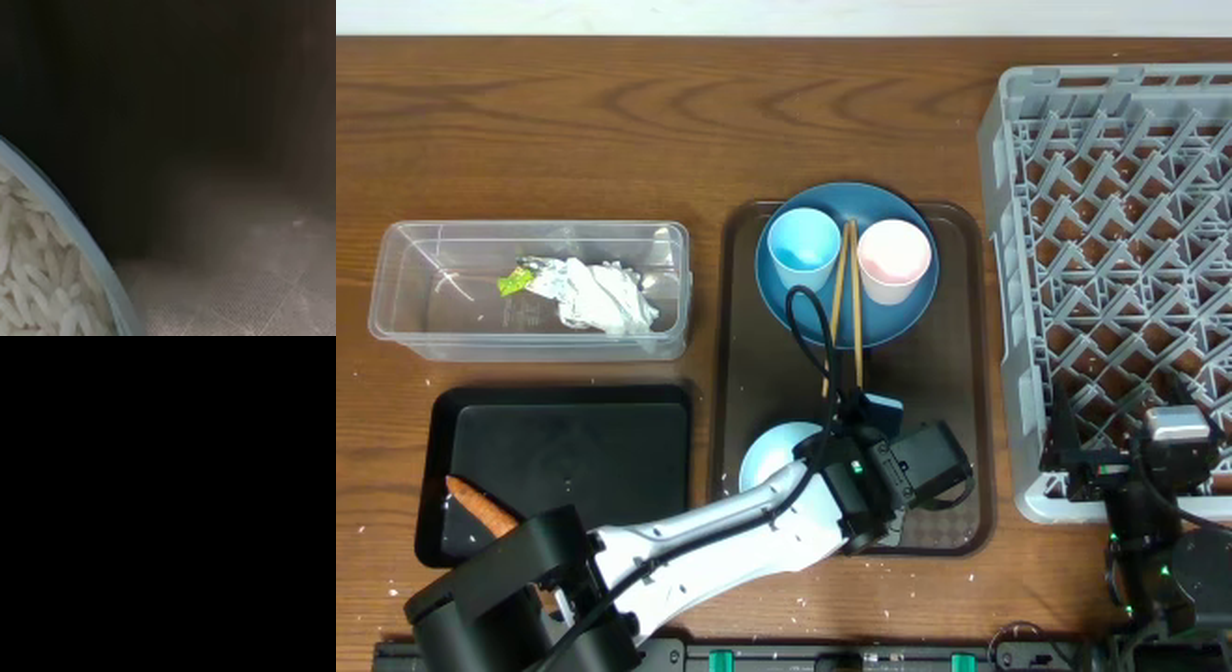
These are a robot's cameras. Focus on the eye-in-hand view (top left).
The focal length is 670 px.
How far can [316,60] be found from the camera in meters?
0.115

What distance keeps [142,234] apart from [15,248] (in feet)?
0.075

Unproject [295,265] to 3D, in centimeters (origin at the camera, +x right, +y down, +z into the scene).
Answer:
(2.3, 1.8, 12.2)

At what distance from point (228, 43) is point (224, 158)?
0.020 m

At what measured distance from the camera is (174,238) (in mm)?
120

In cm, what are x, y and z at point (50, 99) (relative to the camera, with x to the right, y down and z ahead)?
(-2.0, -1.2, 11.4)

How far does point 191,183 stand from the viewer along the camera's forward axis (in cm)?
11.8

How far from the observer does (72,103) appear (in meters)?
0.114

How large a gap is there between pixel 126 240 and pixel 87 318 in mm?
16

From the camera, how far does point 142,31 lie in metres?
0.112

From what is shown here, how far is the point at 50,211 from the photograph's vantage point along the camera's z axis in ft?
0.355

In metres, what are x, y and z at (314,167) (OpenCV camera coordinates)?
(0.026, 0.000, 0.119)

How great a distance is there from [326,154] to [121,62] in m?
0.039

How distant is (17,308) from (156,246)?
0.088 ft

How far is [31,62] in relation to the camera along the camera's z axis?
11.3 cm

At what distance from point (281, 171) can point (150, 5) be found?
0.120ft

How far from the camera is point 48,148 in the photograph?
116 millimetres

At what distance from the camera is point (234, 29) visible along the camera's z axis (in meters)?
0.113
